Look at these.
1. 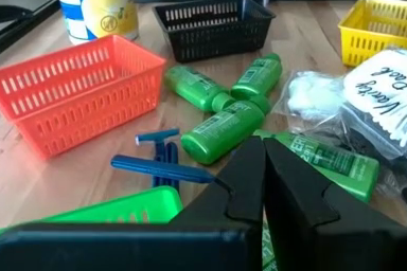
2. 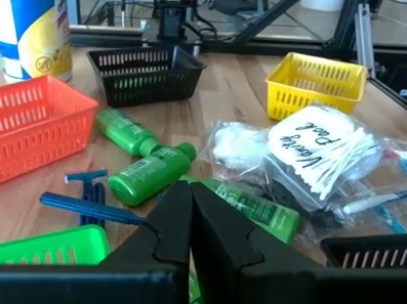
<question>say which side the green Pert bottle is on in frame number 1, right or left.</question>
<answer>Right.</answer>
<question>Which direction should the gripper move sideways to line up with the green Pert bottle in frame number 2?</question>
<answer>Right.</answer>
